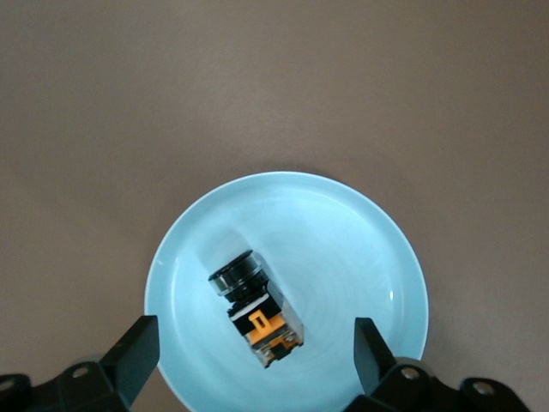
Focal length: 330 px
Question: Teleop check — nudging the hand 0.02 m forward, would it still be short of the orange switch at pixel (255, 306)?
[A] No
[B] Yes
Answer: B

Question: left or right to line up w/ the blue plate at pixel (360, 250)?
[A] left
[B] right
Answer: B

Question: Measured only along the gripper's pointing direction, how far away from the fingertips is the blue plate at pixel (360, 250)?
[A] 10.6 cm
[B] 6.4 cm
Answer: B

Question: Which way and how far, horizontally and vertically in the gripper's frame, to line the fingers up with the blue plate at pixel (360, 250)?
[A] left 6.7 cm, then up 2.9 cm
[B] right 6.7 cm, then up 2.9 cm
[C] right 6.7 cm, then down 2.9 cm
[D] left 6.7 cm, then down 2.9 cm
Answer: B

